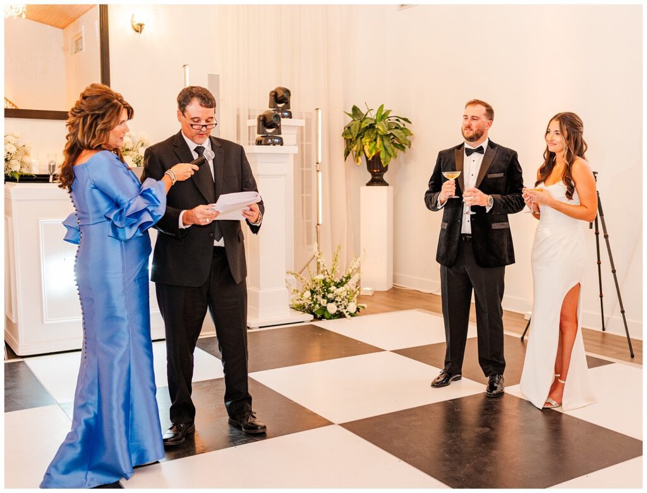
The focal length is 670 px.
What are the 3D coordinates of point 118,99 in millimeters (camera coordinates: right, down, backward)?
(-856, -613, -2812)

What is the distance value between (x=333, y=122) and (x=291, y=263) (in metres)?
1.70

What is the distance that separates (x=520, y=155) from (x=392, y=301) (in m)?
1.93

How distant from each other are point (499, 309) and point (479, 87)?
3.44 metres

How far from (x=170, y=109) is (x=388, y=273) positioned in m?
2.97

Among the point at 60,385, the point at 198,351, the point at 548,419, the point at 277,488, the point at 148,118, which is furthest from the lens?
the point at 148,118

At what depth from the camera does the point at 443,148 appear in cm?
736

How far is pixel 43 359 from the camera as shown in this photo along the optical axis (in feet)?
15.9

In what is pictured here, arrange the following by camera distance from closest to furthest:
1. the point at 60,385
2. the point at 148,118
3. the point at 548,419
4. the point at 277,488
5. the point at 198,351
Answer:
1. the point at 277,488
2. the point at 548,419
3. the point at 60,385
4. the point at 198,351
5. the point at 148,118

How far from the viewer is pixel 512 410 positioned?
372 cm

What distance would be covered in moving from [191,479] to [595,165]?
14.3 ft

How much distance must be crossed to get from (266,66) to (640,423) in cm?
501

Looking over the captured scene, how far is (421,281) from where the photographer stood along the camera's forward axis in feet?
25.1

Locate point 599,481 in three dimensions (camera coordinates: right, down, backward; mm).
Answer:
(1164, 990, -2844)

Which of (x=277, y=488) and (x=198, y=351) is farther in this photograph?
(x=198, y=351)

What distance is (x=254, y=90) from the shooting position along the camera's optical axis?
697 cm

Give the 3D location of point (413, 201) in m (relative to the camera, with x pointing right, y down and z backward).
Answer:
(1.03, -0.52, -7.75)

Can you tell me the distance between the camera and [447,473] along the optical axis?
2.91 metres

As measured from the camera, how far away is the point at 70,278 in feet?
16.6

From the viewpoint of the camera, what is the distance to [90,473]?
2789mm

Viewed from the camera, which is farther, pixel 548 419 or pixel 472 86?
pixel 472 86

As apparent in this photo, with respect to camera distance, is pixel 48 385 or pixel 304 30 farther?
pixel 304 30

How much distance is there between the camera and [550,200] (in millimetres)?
3691
